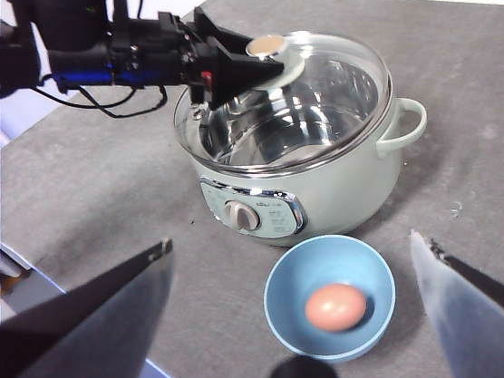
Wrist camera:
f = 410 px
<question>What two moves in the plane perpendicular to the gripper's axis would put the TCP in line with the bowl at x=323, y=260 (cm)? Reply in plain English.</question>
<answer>In the end effector's frame, pointing the fingers straight at the bowl at x=323, y=260 calls for a shift of 2.7 centimeters to the right and 16.6 centimeters down.</answer>
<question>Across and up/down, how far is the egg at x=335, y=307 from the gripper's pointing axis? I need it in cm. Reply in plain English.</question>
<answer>The in-plane displacement from the gripper axis to the egg at x=335, y=307 amounts to 3.6 centimeters to the right and 18.3 centimeters down.</answer>
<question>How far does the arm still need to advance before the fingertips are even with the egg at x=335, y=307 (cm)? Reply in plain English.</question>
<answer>Depth-wise, along the approach, the egg at x=335, y=307 lies in front of the fingers by 19.2 centimeters.</answer>
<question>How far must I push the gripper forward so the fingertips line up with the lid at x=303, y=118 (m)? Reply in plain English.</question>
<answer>Projected onto the approach axis, the distance from the fingertips to the lid at x=303, y=118 comes to 0.406 meters.</answer>
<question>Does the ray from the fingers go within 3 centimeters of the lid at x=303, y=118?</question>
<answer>no</answer>
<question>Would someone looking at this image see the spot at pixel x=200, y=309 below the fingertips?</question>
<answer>Yes.</answer>
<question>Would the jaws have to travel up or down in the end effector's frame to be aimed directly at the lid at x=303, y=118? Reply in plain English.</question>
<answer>In the tool frame, pointing straight at the lid at x=303, y=118 requires the gripper to move down.</answer>
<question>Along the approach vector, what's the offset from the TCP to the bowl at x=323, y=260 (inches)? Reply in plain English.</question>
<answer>For the fingertips to be even with the bowl at x=323, y=260, the arm must advance 9.6 inches.</answer>
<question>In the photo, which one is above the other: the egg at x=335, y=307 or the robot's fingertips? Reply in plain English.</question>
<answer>The robot's fingertips appear above the egg at x=335, y=307 in the photo.</answer>
